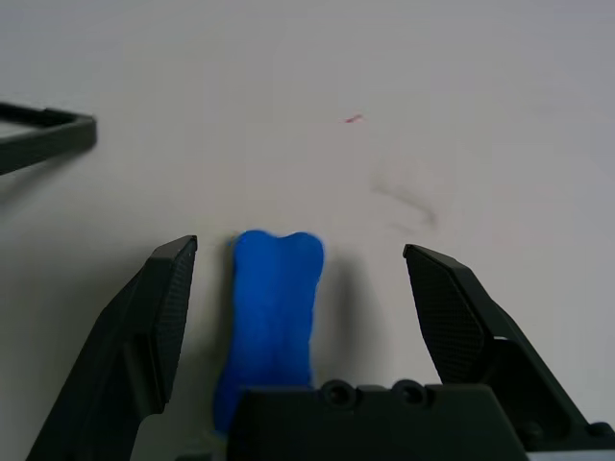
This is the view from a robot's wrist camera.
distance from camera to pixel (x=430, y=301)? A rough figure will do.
It's 119 millimetres away.
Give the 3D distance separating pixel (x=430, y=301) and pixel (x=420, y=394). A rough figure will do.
Close to 56 millimetres.
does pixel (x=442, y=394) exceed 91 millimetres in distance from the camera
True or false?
false
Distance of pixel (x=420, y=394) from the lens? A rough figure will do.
Roughly 67 millimetres.
